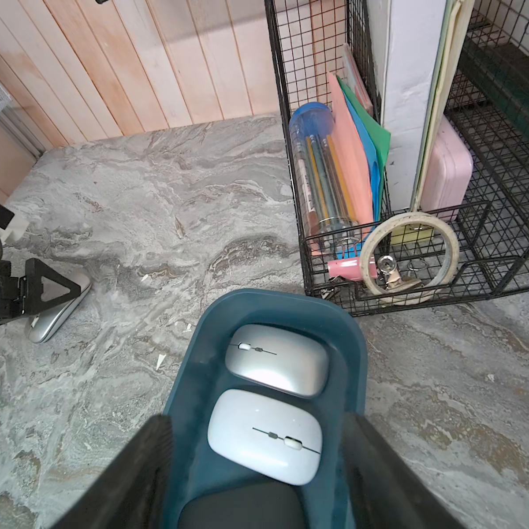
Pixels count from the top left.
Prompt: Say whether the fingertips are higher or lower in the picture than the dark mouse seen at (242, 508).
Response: higher

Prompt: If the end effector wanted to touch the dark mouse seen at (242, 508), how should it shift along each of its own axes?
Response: 1.5 cm left, 19.8 cm down, 7.3 cm forward

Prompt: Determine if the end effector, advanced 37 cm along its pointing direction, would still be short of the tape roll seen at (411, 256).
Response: no

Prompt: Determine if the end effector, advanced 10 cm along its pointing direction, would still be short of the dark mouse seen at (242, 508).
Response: no

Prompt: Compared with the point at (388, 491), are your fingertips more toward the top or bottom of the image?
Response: top

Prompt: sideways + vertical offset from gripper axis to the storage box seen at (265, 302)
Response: 0.4 cm right, 8.7 cm down

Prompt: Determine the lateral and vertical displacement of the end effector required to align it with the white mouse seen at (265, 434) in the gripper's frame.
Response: 0.4 cm right, 16.4 cm down

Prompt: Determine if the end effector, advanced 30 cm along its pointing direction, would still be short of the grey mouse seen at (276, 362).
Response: no

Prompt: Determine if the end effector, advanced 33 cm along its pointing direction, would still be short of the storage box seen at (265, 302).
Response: no

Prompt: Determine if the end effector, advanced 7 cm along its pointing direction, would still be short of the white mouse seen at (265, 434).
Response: yes

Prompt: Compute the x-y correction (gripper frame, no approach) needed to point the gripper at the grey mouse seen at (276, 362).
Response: 1.6 cm right, 13.2 cm down

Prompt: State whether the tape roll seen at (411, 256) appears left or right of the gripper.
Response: right

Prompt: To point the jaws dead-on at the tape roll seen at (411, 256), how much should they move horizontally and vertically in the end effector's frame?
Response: 17.7 cm right, 6.2 cm down

